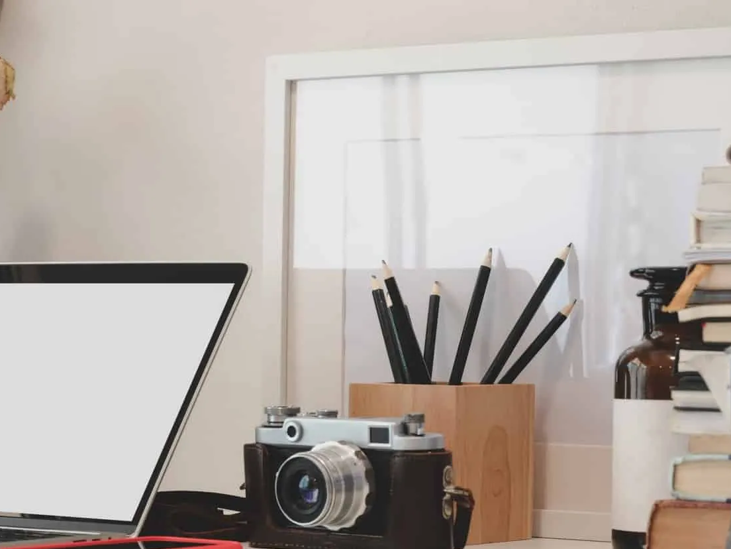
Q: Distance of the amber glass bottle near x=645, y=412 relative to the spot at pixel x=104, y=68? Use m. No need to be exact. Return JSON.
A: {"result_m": 0.6}
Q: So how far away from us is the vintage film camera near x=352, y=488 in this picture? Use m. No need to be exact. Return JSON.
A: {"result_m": 1.2}
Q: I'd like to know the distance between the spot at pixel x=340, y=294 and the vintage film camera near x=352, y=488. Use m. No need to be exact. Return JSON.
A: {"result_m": 0.3}
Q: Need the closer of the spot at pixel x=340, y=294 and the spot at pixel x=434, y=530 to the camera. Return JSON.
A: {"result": "spot at pixel x=434, y=530"}
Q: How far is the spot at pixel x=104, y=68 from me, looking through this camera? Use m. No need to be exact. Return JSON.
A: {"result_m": 1.6}
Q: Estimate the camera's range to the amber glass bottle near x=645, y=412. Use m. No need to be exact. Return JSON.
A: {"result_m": 1.3}
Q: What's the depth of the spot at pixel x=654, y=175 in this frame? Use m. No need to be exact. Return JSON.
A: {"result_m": 1.4}
